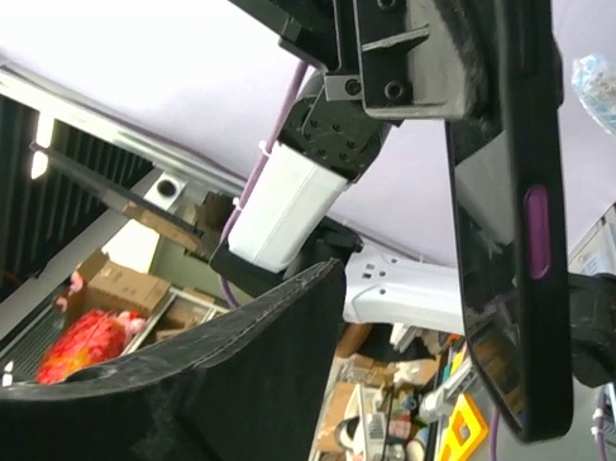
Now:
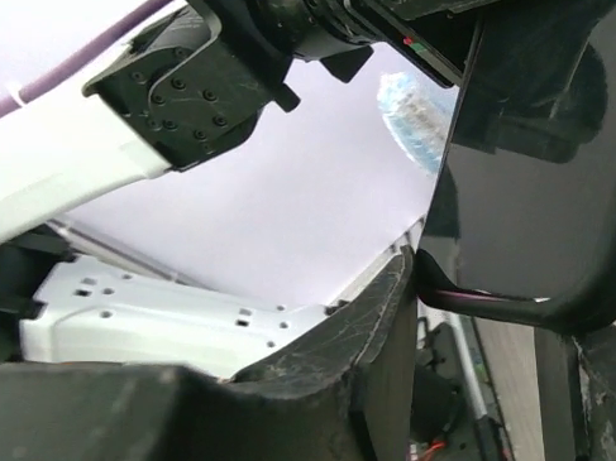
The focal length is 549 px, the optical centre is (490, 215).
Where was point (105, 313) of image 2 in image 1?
[382, 291]
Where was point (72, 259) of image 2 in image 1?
[359, 250]
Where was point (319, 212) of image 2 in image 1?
hidden
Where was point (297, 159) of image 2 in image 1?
hidden
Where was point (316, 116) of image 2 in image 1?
hidden
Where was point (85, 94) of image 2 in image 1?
moved
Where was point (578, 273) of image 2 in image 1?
moved
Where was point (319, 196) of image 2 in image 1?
hidden
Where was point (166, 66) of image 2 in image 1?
moved
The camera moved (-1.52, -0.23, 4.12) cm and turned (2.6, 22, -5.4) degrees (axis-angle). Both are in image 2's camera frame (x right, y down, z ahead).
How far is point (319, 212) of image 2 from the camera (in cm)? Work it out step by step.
Match in image 1: hidden, so can't triangulate
Estimated depth ≈ 72.8 cm
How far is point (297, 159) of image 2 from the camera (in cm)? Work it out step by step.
Match in image 1: hidden, so can't triangulate
Estimated depth ≈ 68.0 cm
